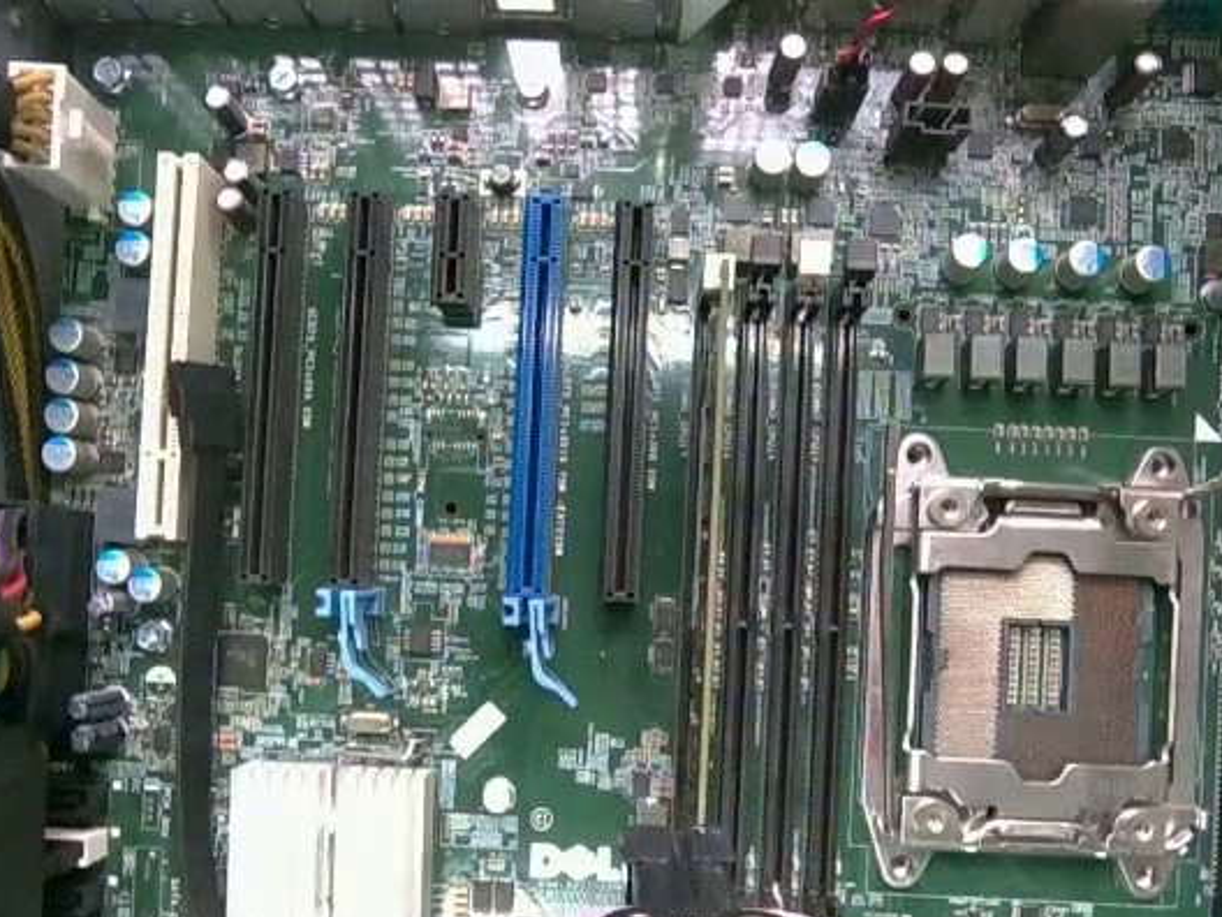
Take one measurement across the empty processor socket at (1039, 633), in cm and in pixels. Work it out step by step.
Actual span: about 8.3 cm
Endpoints: (1030, 852), (1046, 485)
Span in pixels = sqrt((1046 - 1030)^2 + (852 - 485)^2) = 367 px
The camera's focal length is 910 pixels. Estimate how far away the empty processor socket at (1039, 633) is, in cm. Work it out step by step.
Distance = focal length * actual span / span in pixels = 910 * 8.3 / 367 = 20.6 cm
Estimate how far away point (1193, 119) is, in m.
0.21
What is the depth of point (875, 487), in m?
0.21
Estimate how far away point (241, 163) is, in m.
0.20
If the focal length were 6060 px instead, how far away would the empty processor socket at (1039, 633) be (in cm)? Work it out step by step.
Distance = focal length * actual span / span in pixels = 6060 * 8.3 / 367 = 137.1 cm
